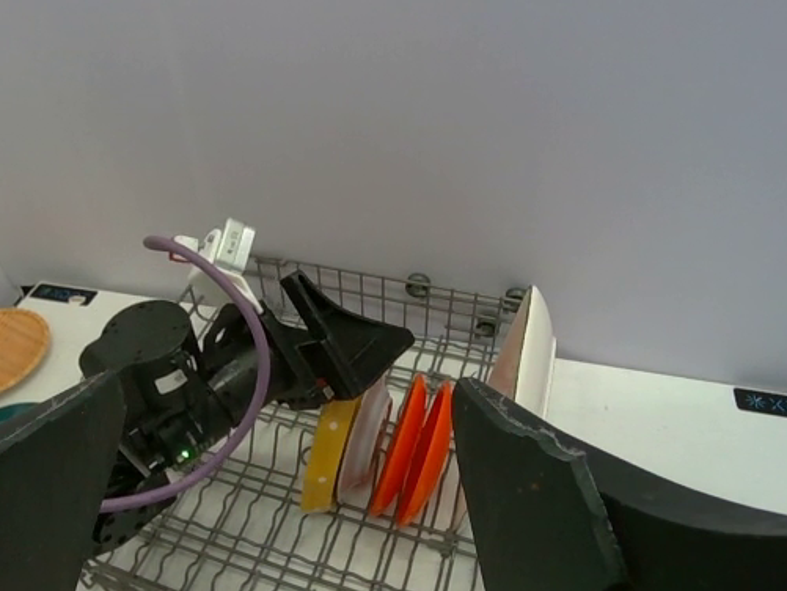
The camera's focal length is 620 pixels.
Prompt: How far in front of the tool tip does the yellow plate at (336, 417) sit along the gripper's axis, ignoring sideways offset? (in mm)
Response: 198

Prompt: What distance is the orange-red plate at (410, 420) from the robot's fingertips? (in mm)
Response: 421

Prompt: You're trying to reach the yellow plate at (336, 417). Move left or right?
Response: right

